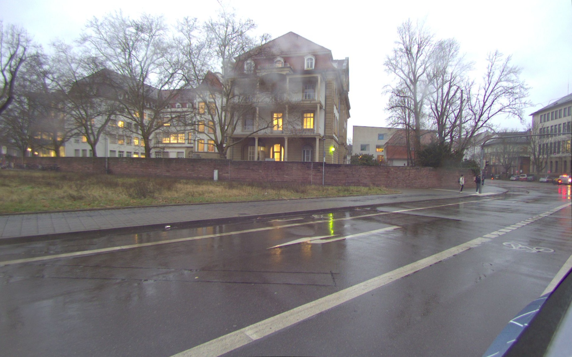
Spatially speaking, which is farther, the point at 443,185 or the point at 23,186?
the point at 443,185

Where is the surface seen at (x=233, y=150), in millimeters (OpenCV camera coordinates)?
(-7703, -3682, 46662)

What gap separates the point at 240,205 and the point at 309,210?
2.81 m

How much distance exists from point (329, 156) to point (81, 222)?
3727 cm

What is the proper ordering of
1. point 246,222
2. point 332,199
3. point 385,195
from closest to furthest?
point 246,222 < point 332,199 < point 385,195

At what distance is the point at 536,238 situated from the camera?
7414 mm

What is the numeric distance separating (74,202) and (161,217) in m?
3.90

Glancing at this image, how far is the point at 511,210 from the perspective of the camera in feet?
45.1

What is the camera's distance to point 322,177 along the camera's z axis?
30614mm

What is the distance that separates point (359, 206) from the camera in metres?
13.9

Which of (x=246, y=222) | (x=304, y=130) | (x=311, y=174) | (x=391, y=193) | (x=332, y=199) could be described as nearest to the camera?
(x=246, y=222)

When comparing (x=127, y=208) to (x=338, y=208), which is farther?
(x=338, y=208)

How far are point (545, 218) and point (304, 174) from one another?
21.1 metres

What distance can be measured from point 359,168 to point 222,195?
775 inches

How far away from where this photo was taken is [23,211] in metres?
8.62

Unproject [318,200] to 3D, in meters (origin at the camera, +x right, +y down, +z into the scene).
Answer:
(1.86, 1.23, 15.11)

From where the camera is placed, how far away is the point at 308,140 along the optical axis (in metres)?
43.5

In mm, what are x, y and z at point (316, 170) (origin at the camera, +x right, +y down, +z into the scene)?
(3599, -420, 30628)

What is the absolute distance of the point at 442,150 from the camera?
3176 centimetres

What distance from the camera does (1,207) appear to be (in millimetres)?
8620

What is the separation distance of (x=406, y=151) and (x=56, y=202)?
223ft

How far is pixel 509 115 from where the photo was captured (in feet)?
105
